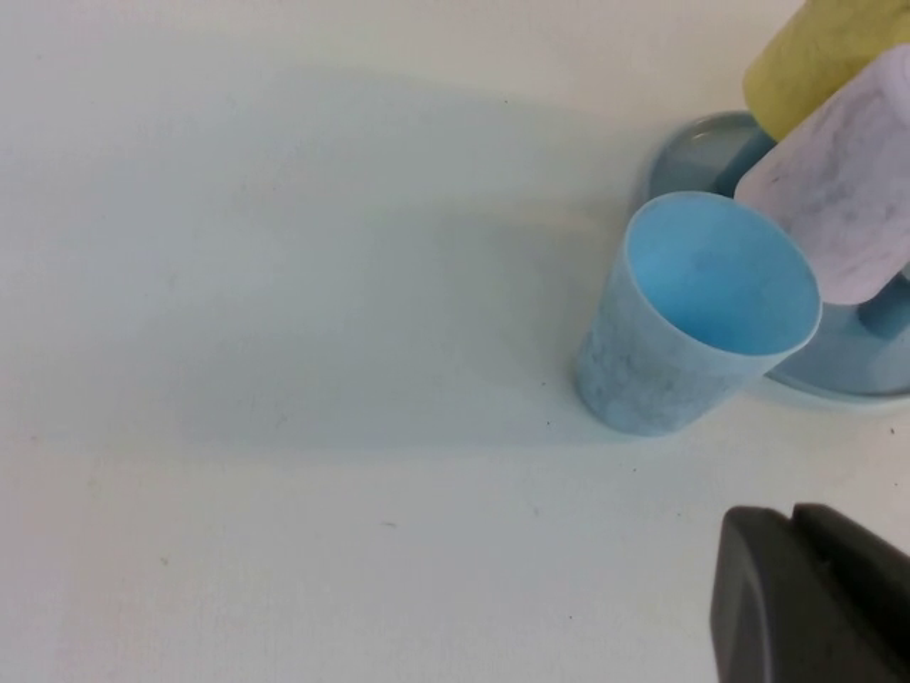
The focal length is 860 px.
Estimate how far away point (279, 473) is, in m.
0.34
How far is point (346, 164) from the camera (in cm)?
44.4
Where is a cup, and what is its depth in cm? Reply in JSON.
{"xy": [708, 299], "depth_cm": 37.4}
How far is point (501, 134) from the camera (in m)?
0.48
